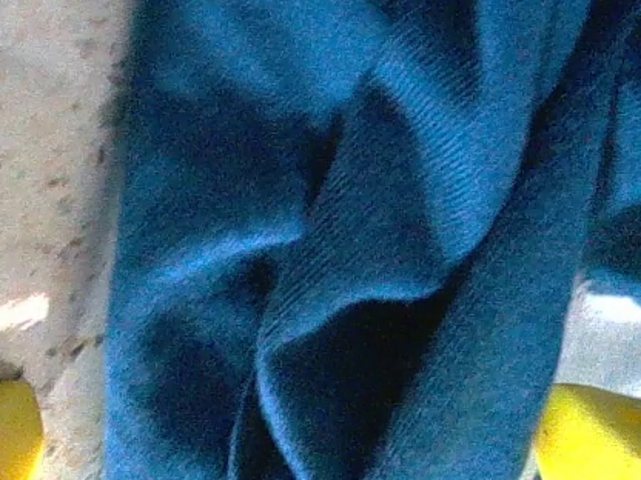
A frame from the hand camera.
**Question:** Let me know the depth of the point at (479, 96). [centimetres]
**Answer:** 7.7 centimetres

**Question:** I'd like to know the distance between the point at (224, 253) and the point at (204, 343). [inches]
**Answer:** 0.7 inches

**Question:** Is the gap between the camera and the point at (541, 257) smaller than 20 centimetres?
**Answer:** yep

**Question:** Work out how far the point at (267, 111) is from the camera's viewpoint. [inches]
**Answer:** 3.3 inches

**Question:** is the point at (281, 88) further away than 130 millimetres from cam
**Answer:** nope

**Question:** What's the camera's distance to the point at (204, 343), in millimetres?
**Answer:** 97 millimetres

